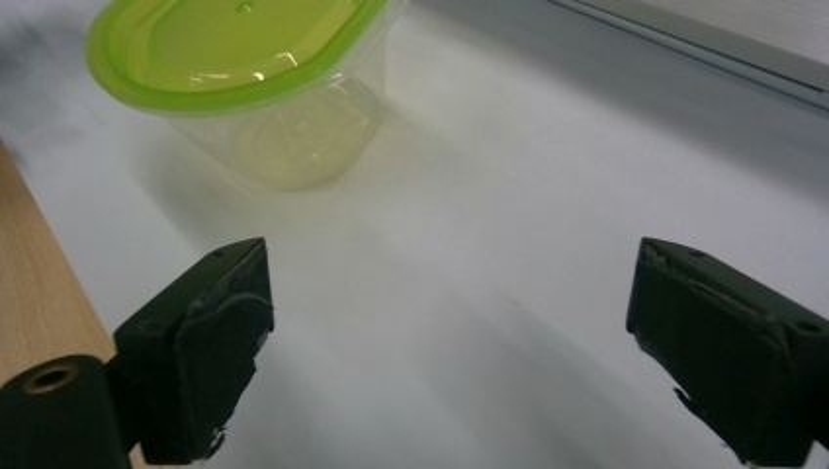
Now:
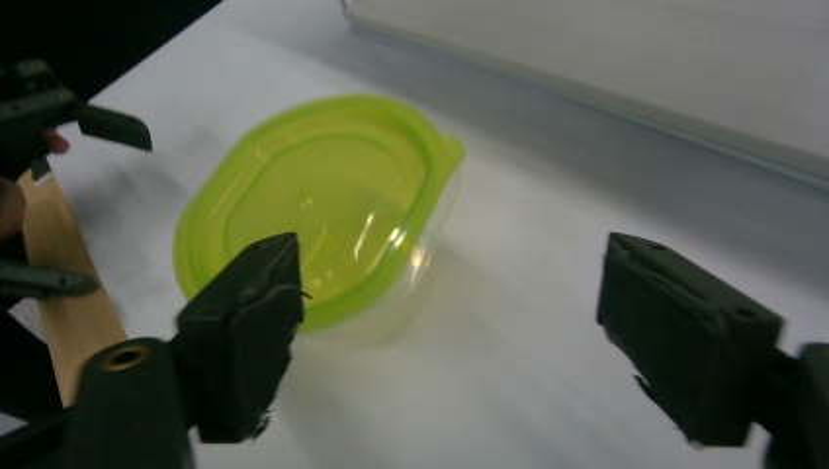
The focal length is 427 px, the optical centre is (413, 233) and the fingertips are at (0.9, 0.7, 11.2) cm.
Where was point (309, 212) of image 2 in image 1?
[248, 19]
